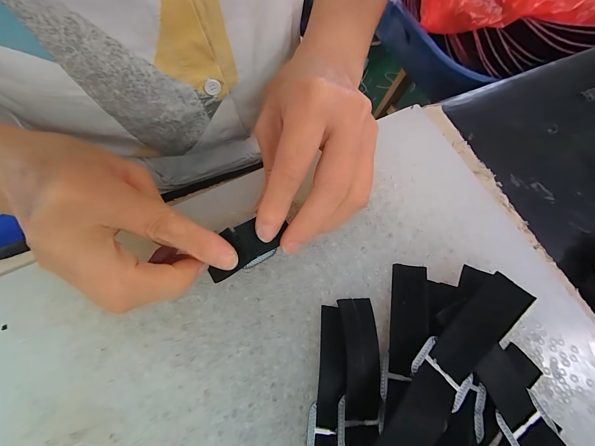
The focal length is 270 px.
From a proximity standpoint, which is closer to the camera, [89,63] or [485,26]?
[89,63]

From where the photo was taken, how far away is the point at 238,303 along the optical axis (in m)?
0.166

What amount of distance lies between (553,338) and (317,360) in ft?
0.457

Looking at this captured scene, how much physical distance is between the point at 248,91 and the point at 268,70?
0.075ft

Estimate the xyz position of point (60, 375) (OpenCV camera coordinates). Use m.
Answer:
(-0.134, 0.086, 0.152)

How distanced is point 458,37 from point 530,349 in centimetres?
48.0

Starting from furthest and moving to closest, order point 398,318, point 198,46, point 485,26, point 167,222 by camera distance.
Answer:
point 485,26 → point 198,46 → point 398,318 → point 167,222

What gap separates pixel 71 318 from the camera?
0.162m

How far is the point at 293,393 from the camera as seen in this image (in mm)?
150

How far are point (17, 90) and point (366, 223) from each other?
23.5 centimetres

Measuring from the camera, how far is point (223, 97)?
0.221 meters

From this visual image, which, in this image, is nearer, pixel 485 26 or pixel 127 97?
pixel 127 97

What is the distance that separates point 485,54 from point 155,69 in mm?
449

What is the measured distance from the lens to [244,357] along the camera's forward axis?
6.14 inches

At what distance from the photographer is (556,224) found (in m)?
0.229

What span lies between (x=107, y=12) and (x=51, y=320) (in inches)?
7.29

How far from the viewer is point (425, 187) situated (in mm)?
190

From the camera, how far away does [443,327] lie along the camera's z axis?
14.5 cm

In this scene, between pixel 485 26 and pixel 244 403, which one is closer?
pixel 244 403

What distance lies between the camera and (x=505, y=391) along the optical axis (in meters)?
0.139

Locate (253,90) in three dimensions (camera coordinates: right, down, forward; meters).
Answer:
(-0.037, -0.111, 0.224)

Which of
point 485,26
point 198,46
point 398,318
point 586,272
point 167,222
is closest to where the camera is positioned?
point 167,222

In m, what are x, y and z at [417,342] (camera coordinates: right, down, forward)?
(0.065, 0.065, 0.146)
